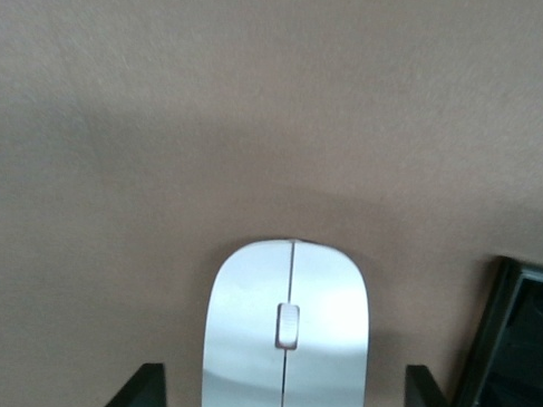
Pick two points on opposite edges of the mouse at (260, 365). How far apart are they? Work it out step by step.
Actual size: about 5.5 cm
Endpoints: (202, 363), (366, 370)
Size in pixels = sqrt((366 - 202)^2 + (370 - 363)^2) = 164 px
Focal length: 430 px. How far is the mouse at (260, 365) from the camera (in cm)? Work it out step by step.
Depth = focal length * actual size / size in pixels = 430 * 5.5 / 164 = 14.4 cm
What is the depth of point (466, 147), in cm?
15.1
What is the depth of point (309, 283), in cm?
14.2
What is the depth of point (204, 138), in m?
0.151
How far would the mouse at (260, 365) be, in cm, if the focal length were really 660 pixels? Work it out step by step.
Depth = focal length * actual size / size in pixels = 660 * 5.5 / 164 = 22.1 cm
